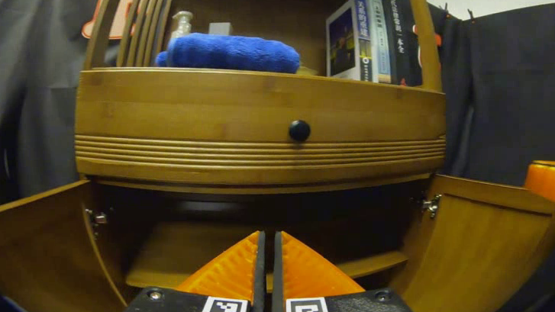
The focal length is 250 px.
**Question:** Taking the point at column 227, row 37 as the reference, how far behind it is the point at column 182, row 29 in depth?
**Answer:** 0.150m.

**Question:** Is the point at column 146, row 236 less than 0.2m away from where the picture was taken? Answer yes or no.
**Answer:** No.

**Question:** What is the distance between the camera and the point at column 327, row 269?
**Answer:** 0.113m.

